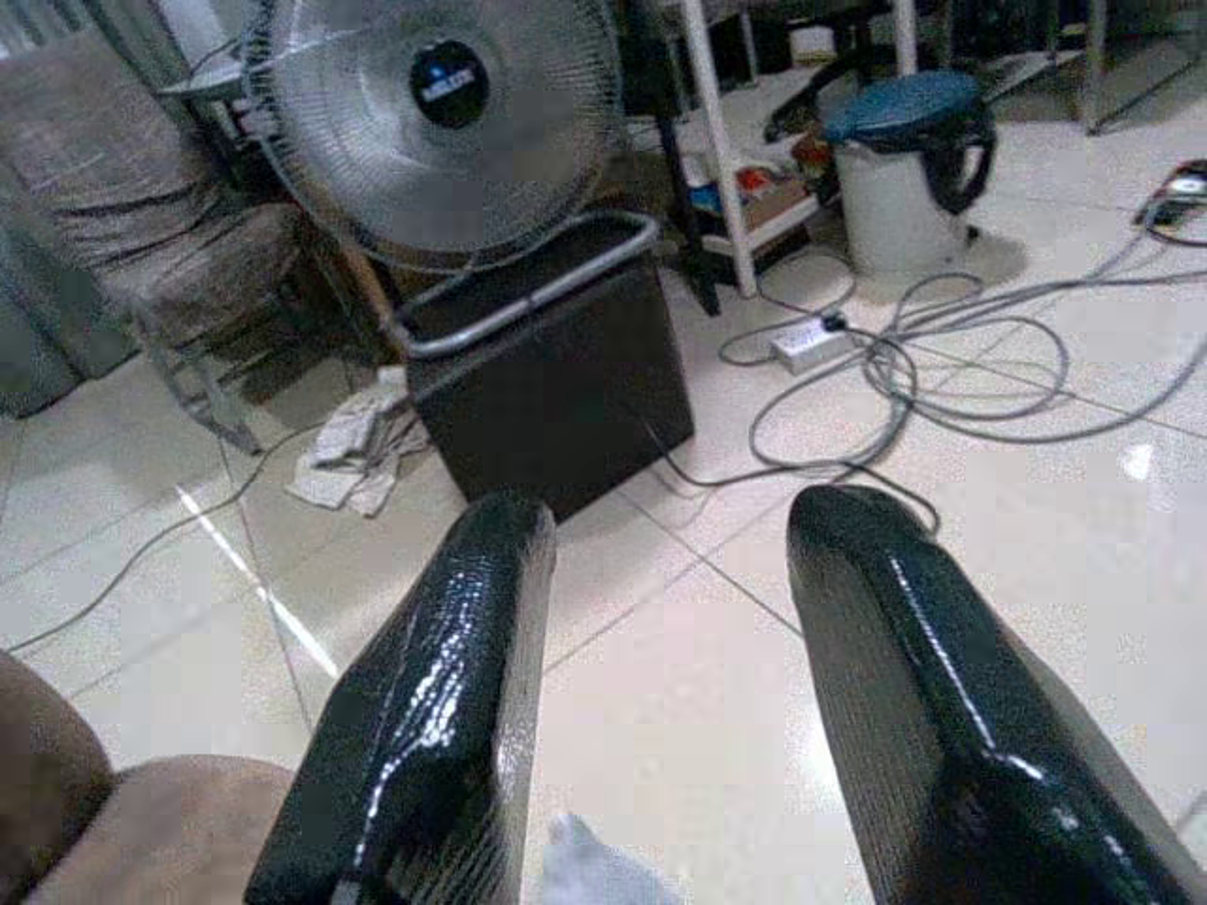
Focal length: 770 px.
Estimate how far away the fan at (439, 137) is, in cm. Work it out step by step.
Physical size ≈ 44.8 cm
Opposite edges: (259, 137), (619, 137)
Size in pixels = 619 - 259 = 360 px
Depth = focal length * physical size / size in pixels = 770 * 44.8 / 360 = 95.8 cm
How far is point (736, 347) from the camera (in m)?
1.382
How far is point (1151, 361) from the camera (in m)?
1.047
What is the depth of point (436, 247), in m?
0.997
